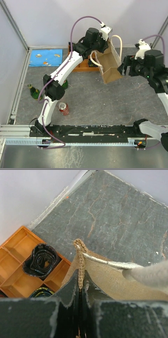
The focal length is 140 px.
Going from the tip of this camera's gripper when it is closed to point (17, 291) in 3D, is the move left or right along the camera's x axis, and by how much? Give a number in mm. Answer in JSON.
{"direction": "left", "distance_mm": 192}

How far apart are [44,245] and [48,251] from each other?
0.021 m

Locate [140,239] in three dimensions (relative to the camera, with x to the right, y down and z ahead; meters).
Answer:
(0.195, -0.049, 0.474)

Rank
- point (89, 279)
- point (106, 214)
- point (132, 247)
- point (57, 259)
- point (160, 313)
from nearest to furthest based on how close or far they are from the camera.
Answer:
point (160, 313), point (89, 279), point (57, 259), point (132, 247), point (106, 214)

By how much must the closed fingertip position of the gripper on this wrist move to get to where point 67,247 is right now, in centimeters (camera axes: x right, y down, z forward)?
(-5.3, -4.0, 30.5)

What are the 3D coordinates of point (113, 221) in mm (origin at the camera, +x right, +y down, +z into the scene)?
(106, -118, 495)

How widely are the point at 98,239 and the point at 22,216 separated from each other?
25.3 centimetres

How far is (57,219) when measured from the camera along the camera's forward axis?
489 millimetres

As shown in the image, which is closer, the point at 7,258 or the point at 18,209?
the point at 18,209

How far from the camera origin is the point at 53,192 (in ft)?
1.567

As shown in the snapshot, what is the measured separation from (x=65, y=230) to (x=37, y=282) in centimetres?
19.7

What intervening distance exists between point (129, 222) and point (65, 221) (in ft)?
0.763

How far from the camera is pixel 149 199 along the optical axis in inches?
21.07

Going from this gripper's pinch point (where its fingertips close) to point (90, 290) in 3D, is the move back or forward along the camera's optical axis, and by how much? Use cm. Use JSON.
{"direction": "back", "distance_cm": 6.0}

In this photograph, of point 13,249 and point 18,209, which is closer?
point 18,209

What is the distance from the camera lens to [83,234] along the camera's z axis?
47.3 cm

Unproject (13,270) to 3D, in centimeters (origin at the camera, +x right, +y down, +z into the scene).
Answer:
(-21.7, 5.0, 41.7)

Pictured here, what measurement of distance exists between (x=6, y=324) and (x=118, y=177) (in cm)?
65.4

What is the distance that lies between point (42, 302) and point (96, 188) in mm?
579

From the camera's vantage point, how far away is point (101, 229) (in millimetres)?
481

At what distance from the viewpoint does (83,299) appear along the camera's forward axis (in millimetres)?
77

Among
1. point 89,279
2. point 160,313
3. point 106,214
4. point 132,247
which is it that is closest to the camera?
point 160,313

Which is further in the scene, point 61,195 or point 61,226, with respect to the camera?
point 61,195

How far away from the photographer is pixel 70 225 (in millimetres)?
483

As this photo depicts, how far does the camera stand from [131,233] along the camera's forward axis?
0.480m

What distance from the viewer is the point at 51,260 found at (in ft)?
1.270

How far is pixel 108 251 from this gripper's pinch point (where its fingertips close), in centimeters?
31.9
